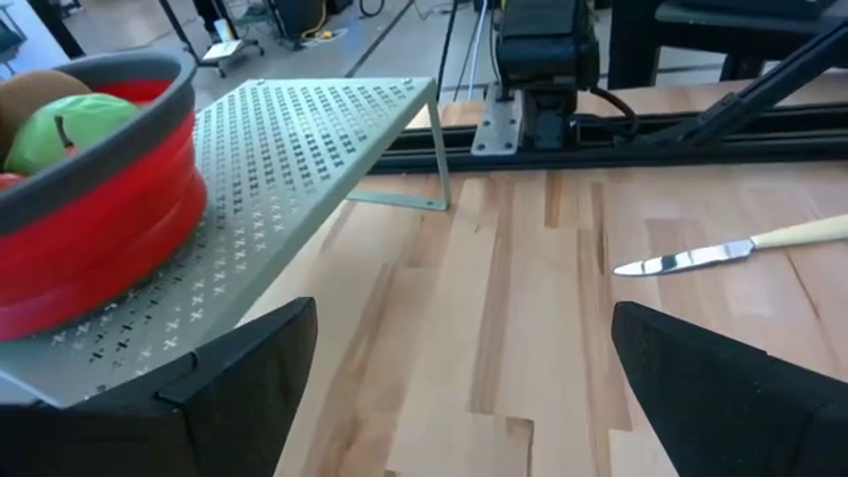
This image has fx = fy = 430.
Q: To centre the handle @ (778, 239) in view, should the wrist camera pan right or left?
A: Right
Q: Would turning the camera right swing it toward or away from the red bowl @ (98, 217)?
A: Away from
